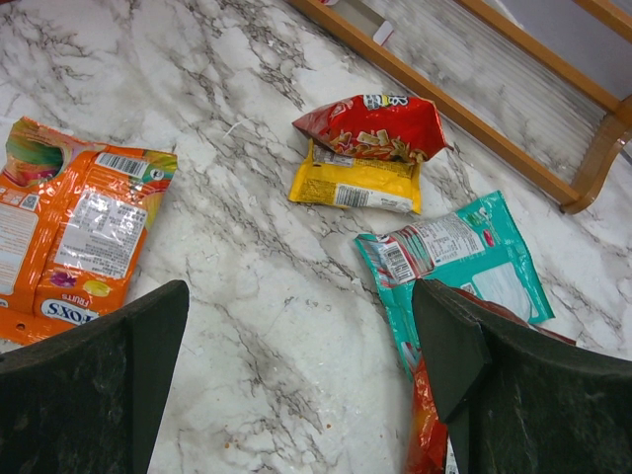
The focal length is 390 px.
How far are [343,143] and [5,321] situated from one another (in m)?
0.29

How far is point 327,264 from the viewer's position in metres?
0.36

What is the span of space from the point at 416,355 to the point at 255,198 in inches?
7.83

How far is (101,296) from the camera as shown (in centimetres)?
29.1

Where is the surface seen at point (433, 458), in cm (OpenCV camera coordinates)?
(8.3, 15.9, 27.8)

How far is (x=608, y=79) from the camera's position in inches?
18.52

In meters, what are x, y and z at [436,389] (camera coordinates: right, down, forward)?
(0.037, 0.047, 0.121)

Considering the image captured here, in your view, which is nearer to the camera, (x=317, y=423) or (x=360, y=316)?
(x=317, y=423)

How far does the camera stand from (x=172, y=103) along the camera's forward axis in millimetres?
380

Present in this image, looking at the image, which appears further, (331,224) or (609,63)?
(609,63)

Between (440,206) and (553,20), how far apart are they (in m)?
0.31

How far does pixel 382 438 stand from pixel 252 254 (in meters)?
0.19

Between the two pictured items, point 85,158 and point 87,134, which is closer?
point 85,158

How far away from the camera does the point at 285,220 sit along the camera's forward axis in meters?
0.36

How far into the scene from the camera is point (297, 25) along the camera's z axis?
445 millimetres

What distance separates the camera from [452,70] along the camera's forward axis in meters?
0.47

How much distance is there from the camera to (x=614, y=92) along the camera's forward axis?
475 mm

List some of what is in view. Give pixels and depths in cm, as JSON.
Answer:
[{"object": "orange packet", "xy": [88, 232], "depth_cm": 29.0}, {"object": "counter", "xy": [248, 296], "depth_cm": 33.6}]
